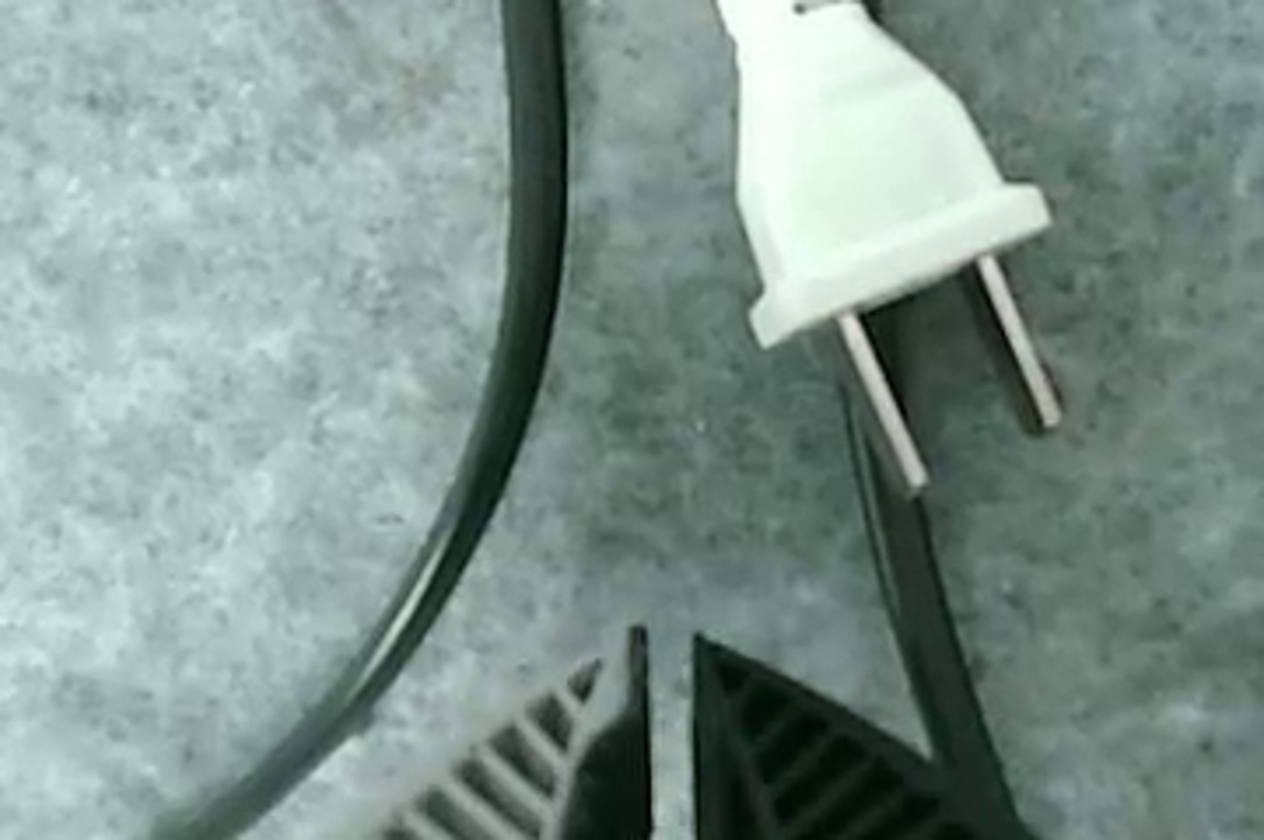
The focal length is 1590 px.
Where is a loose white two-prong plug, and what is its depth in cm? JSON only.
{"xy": [870, 169], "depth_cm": 10.5}
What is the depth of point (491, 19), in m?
0.120
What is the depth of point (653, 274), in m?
0.121
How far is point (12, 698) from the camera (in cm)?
12.8
